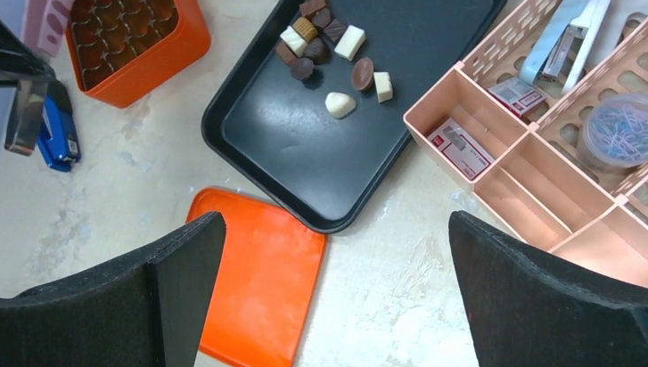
Query: For this image, determine the depth of the surface at 447,1. [inches]
Result: 16.9 inches
Query: what depth is the black tray @ 311,155 at
[inches]
Result: 18.0 inches
Query: Give me the difference in range between the surface at 302,118 and the worktop @ 400,271, the first being farther. [inches]
Result: 2.7 inches
Query: I'm trying to figure out how much farther back the orange box @ 159,70 is than the chocolate @ 315,47. Any idea? [inches]
Result: 3.0 inches
Query: What's the distance to the surface at 429,3 from the camera position? [inches]
Result: 17.2 inches
